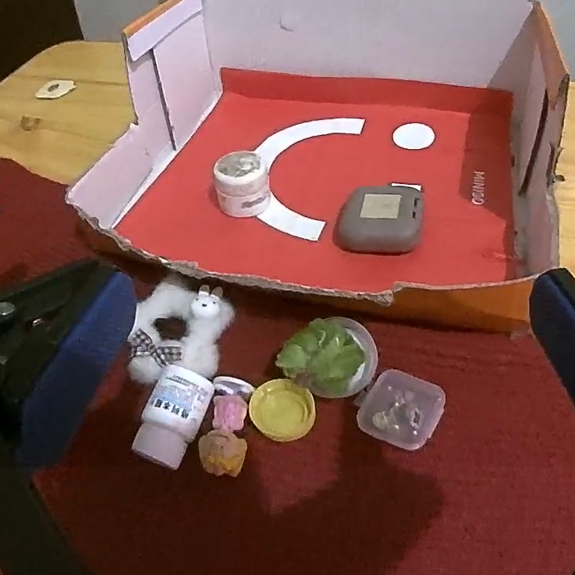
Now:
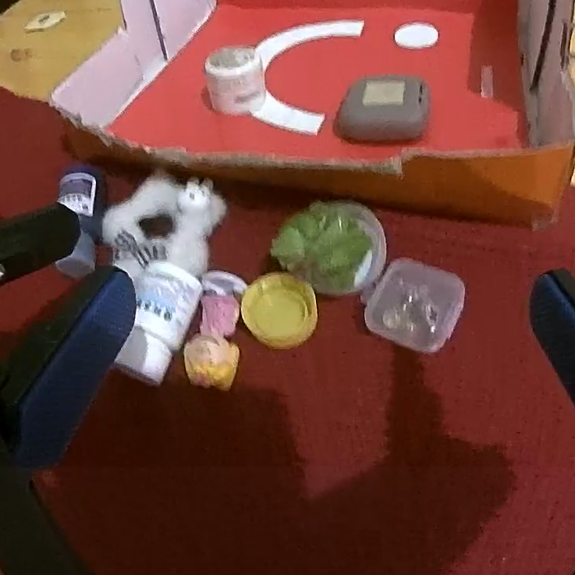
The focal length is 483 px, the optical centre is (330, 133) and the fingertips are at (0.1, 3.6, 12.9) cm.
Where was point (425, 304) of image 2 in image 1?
[410, 409]
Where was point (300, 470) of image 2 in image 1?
[297, 543]
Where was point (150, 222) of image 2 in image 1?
[165, 323]
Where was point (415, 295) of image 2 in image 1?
[401, 400]
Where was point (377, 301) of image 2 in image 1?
[368, 405]
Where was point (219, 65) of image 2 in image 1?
[227, 172]
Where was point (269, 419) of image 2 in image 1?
[271, 500]
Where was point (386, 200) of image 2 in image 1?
[378, 314]
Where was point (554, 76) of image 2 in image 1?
[539, 196]
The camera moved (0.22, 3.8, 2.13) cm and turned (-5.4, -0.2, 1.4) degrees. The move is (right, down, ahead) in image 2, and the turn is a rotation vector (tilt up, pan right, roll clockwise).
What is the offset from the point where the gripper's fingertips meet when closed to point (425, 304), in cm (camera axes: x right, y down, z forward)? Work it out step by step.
In image 1: (410, 409)
Lens distortion: too large to triangulate
Depth by eye ~ 17.8 cm
Right of the camera ~ 3.7 cm
Down from the camera ~ 6.7 cm
Offset = (right, down, depth) - fingertips = (3.7, 6.7, 17.8) - (0.1, 3.6, 12.9) = (3.6, 3.1, 4.9) cm
Would closing now pinch that exact spot? no
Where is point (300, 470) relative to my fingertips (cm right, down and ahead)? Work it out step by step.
In image 1: (297, 543)
Lens distortion: too large to triangulate
Depth by eye ~ 14.0 cm
Right of the camera ~ -1.1 cm
Down from the camera ~ 11.9 cm
Offset = (right, down, depth) - fingertips = (-1.1, 11.9, 14.0) - (0.1, 3.6, 12.9) = (-1.2, 8.3, 1.1) cm
Would closing now pinch that exact spot? no
